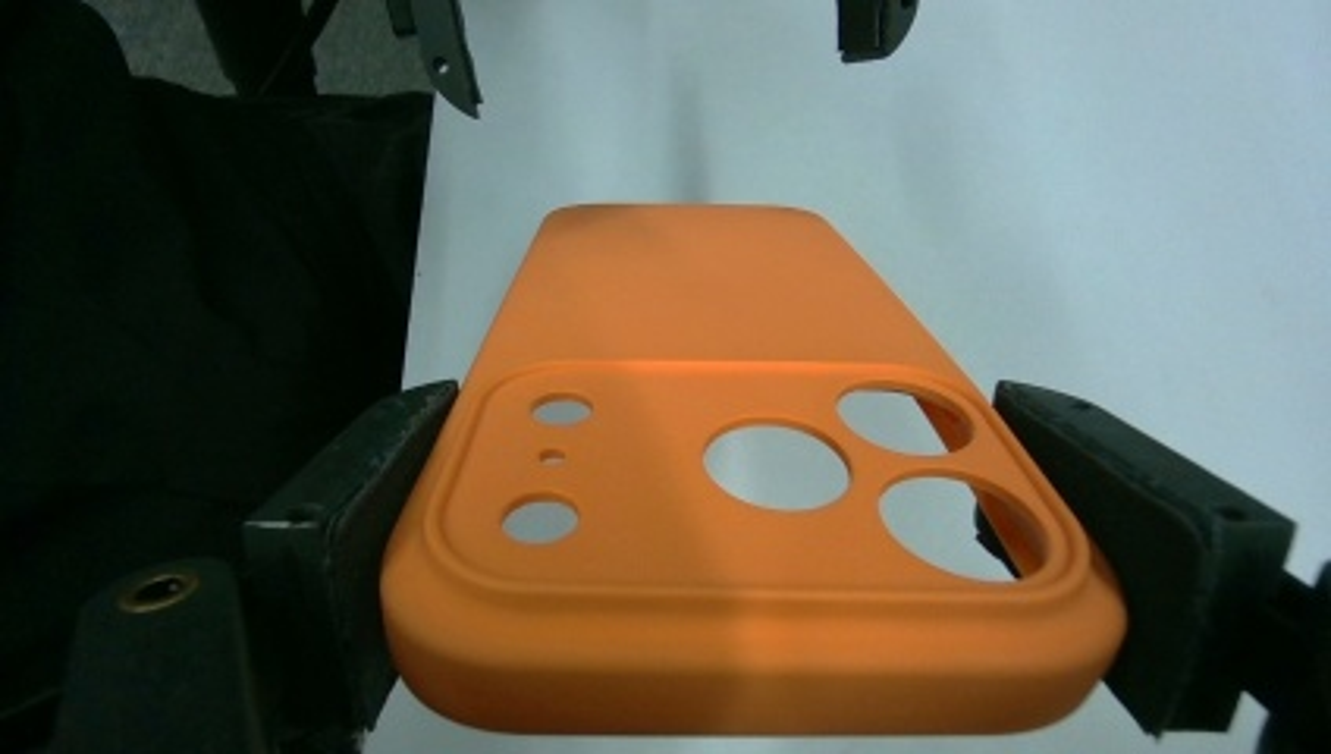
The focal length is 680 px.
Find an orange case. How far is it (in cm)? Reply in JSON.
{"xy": [714, 617], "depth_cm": 5.9}
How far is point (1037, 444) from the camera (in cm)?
8.3
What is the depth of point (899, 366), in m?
0.090
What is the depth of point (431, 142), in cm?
26.2
